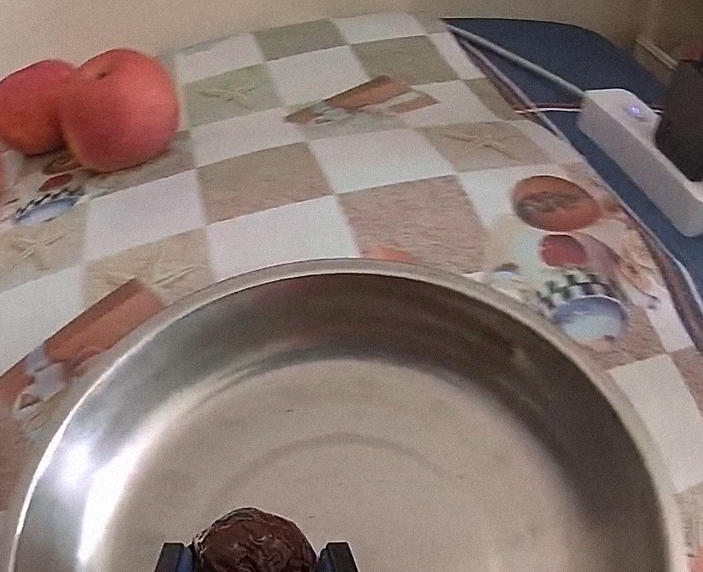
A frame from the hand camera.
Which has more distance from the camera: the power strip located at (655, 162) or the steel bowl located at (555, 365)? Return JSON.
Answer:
{"result": "power strip"}
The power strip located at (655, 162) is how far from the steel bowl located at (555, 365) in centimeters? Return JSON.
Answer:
{"result_cm": 19.3}
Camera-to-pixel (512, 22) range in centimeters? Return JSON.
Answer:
{"result_cm": 48.1}
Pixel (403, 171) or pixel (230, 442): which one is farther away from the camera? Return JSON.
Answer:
{"result": "pixel (403, 171)"}
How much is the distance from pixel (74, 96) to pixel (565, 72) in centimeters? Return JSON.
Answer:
{"result_cm": 37.7}
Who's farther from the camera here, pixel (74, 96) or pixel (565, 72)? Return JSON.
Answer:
{"result": "pixel (565, 72)"}
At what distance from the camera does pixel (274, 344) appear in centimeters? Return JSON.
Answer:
{"result_cm": 21.6}
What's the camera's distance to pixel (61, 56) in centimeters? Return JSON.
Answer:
{"result_cm": 39.3}
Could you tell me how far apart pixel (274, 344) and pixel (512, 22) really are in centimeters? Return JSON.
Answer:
{"result_cm": 44.9}
